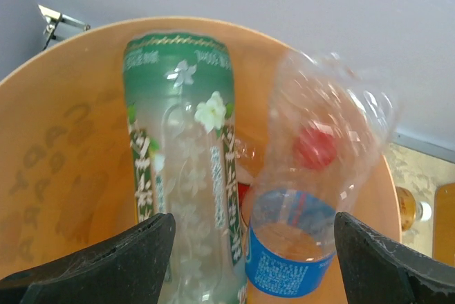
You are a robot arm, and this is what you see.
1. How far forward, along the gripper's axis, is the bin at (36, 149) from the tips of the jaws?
2.0 inches from the fingertips.
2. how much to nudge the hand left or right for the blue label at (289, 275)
My estimate is 0.8 inches to the right.
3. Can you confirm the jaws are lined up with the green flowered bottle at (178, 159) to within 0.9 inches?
no
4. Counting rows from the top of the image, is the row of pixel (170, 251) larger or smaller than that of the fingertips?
The row number is larger for pixel (170, 251).
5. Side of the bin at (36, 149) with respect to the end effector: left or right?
Left, that's it.
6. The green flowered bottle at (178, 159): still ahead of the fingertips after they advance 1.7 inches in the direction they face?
no
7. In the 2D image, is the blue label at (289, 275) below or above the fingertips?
In the 2D image, the blue label at (289, 275) is below the fingertips.
